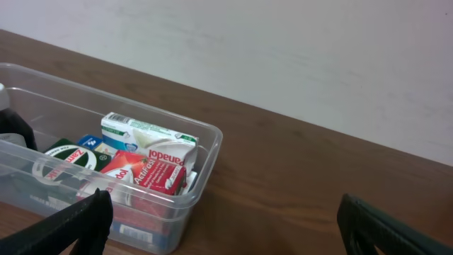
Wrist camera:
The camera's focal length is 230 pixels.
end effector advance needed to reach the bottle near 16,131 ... 5.9 inches.
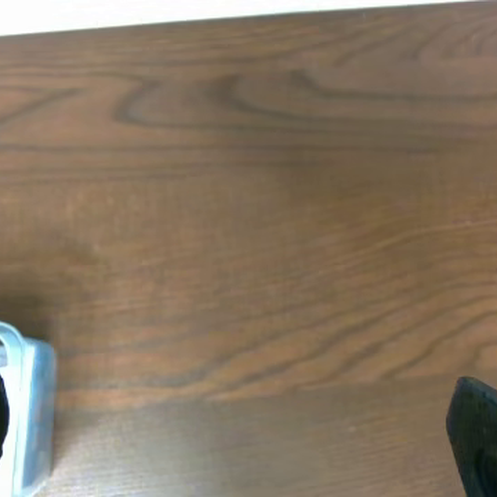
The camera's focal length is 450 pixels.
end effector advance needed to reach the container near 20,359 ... 7.0 inches.
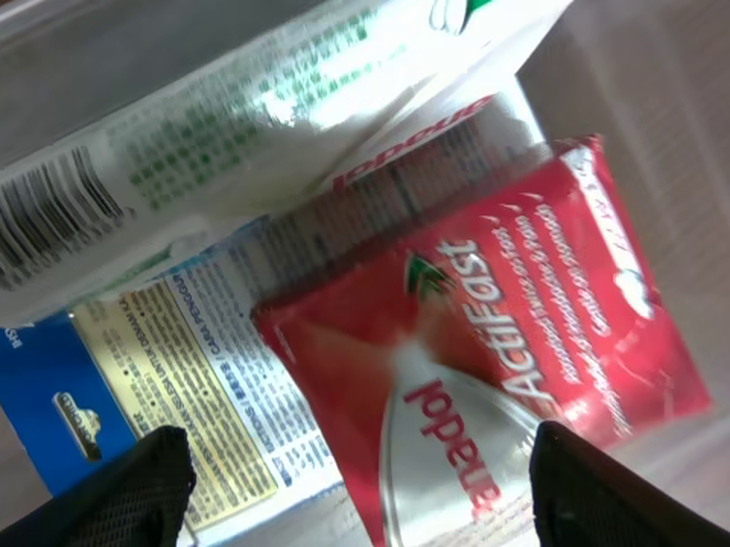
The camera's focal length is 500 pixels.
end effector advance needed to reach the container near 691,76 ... 4.6 inches.
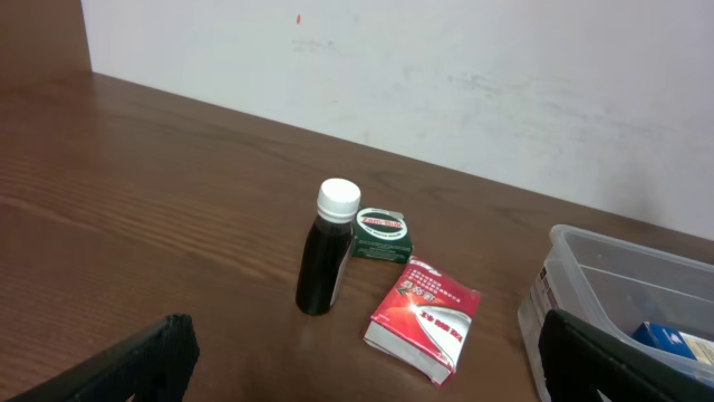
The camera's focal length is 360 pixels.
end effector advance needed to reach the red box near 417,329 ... 5.1 inches.
